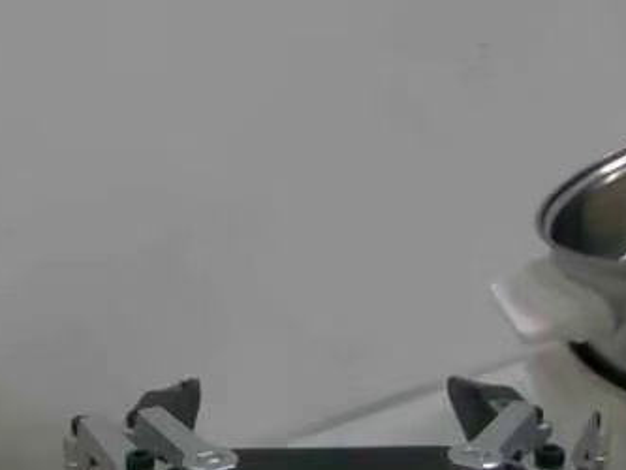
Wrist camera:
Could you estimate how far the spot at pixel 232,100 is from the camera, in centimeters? 61.3 centimeters
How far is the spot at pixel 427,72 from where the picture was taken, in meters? 0.607 meters
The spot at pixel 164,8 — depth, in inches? 23.3 inches
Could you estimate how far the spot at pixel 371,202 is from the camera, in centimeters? 63.6 centimeters
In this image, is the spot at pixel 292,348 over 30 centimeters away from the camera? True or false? true
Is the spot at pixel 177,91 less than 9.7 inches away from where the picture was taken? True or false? false
